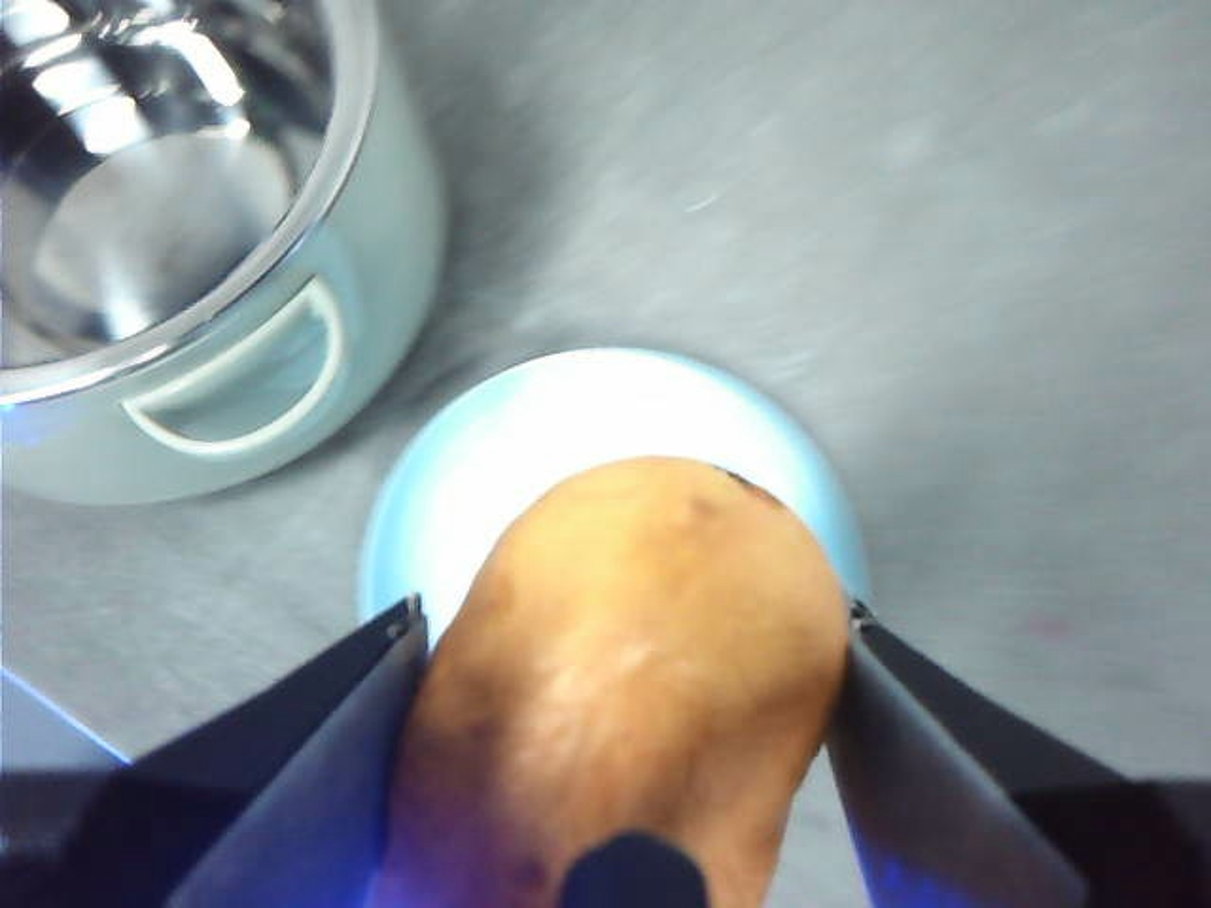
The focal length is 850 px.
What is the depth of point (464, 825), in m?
0.09
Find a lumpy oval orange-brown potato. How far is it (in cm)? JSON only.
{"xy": [636, 670], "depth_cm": 9.1}
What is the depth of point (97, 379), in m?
0.25
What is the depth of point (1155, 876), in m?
0.06
